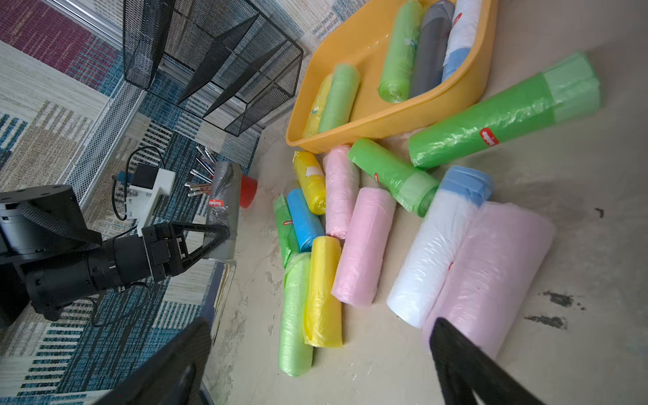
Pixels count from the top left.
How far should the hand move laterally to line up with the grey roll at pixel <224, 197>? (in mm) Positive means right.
-148
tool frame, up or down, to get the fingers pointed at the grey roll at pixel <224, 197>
down
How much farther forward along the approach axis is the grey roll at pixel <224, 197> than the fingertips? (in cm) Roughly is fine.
25
